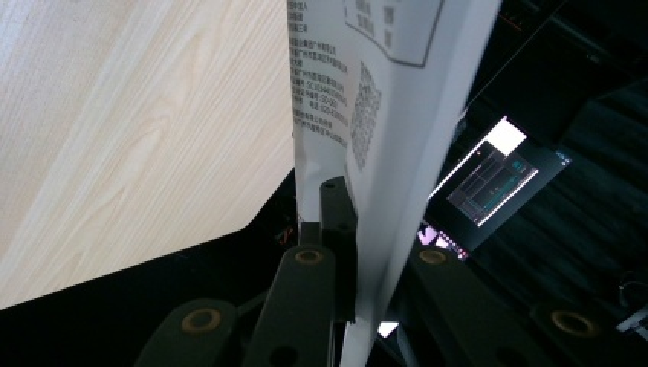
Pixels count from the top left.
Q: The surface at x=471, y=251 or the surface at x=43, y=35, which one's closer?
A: the surface at x=43, y=35
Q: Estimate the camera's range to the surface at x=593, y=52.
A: 1.527 m
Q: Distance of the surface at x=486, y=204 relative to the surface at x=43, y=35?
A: 1.470 m
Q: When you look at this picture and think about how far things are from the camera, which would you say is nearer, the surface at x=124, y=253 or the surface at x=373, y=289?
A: the surface at x=373, y=289
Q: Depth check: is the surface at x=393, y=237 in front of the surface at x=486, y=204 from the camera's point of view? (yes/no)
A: yes
